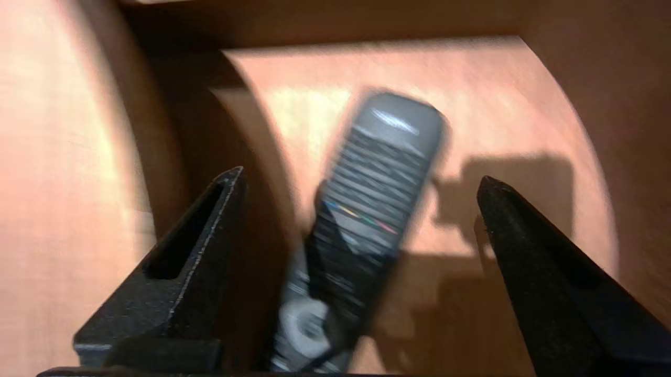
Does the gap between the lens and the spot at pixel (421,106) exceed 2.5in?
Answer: yep
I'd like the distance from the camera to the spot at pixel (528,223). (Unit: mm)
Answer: 96
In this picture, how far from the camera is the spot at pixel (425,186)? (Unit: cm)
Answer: 15.9
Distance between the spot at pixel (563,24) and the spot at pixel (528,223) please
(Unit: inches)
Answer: 3.7
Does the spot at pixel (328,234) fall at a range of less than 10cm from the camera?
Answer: nope
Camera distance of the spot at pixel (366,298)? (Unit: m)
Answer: 0.162
